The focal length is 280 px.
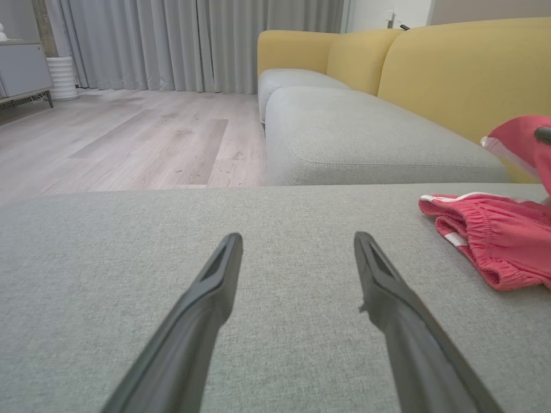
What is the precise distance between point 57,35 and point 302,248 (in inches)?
152.07

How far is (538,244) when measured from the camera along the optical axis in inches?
7.58

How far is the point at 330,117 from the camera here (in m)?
0.814

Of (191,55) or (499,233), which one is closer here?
(499,233)

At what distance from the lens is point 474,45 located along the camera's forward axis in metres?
0.828

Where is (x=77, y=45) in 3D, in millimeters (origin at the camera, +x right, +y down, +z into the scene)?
(-2093, -1702, 3084)

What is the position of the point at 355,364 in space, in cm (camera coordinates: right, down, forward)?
(4.7, 9.3, 15.6)

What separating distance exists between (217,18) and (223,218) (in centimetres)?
347.7

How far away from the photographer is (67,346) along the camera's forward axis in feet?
0.558

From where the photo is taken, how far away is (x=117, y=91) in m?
3.181

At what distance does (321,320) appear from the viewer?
182mm

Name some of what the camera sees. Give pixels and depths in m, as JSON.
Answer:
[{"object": "garment", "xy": [508, 246], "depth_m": 0.204}]

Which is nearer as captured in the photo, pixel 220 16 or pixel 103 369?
pixel 103 369

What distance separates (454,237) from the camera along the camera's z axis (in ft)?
0.829

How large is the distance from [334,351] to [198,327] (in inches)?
4.88

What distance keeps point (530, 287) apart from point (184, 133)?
1.938 metres

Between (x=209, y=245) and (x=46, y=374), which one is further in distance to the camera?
(x=209, y=245)

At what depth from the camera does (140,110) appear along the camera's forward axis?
2420 mm
